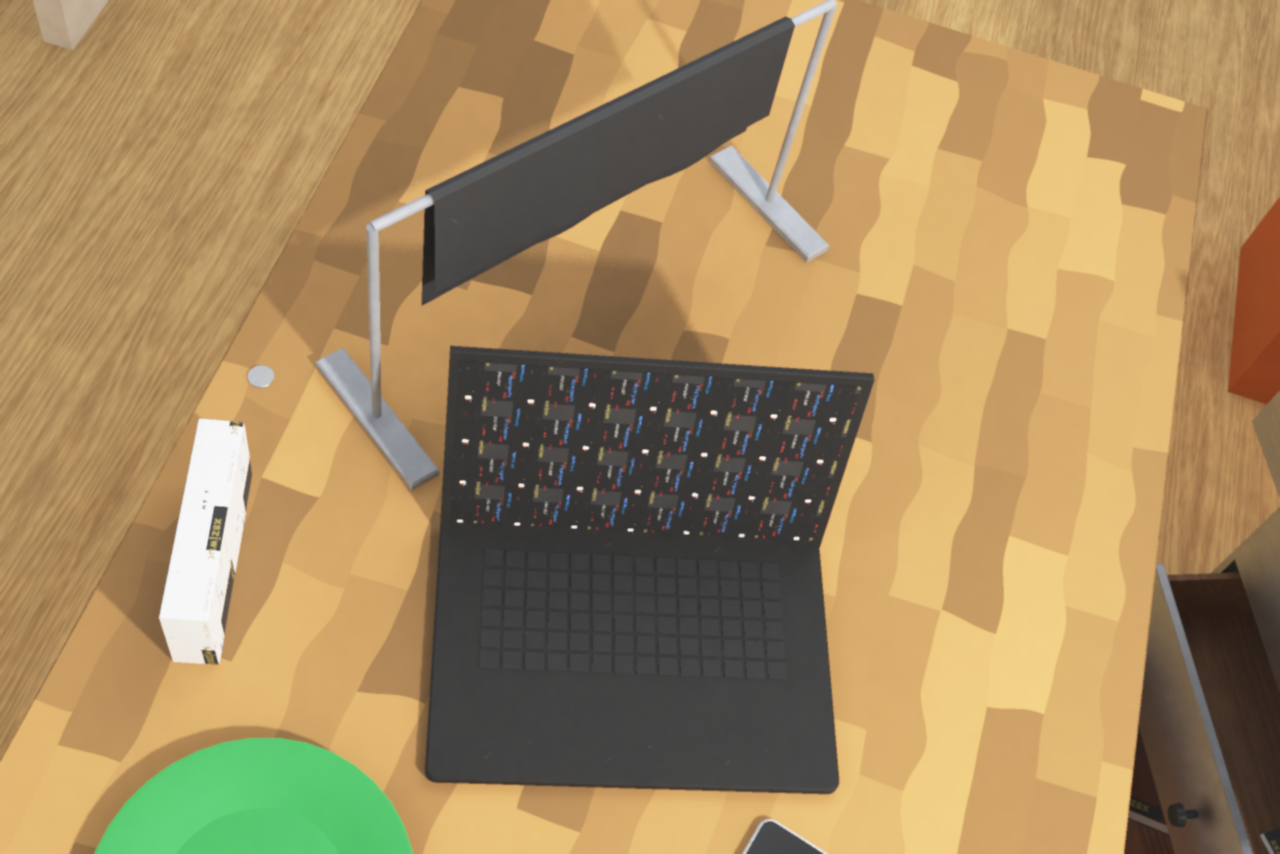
the box @ (207, 543) / the spot at (357, 652) distance ... 16 cm
the spot at (95, 573) depth value ... 194 cm
estimated depth of the coin @ (260, 376) ... 139 cm
the spot at (752, 565) z-depth ... 135 cm
measured distance the laptop @ (636, 573) to the spot at (95, 573) ... 93 cm
d(the spot at (582, 161), the coin @ (260, 376)) ... 37 cm
